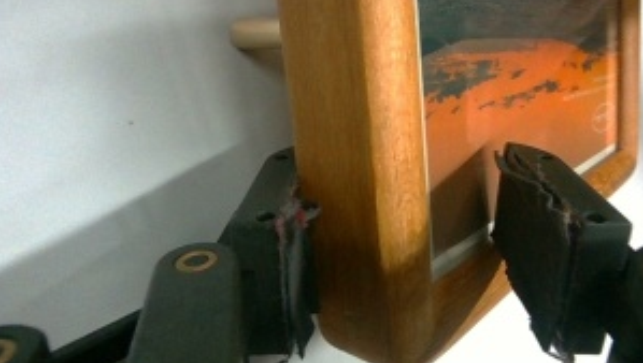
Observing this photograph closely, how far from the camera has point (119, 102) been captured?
10.1cm

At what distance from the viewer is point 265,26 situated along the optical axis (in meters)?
0.12

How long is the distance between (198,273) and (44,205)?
0.04 meters

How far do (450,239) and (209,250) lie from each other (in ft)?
0.15

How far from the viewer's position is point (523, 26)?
4.56 inches

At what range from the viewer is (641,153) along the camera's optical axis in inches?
9.48

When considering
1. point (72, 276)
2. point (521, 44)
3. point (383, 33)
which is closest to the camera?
point (383, 33)

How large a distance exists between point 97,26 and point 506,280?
10.2 cm

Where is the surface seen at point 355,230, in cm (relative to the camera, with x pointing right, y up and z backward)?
(0.6, -0.8, -7.4)

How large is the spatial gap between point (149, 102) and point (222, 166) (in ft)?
0.07

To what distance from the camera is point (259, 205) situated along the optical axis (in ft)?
0.25

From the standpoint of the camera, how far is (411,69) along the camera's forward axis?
0.07 metres

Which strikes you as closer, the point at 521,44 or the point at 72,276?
the point at 72,276

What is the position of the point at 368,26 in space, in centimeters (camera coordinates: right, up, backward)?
(0.7, 2.2, -6.6)

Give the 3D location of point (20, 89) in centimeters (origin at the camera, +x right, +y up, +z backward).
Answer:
(-5.6, 1.7, -9.2)

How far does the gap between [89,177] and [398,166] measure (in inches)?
2.39

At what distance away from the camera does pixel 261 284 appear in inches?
2.84

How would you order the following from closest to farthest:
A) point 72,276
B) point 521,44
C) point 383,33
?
1. point 383,33
2. point 72,276
3. point 521,44

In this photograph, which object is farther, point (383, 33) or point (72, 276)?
point (72, 276)

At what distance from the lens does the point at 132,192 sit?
0.10m

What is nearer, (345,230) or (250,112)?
(345,230)

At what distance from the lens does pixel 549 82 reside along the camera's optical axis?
13.3cm

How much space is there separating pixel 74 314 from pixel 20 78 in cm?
4.5
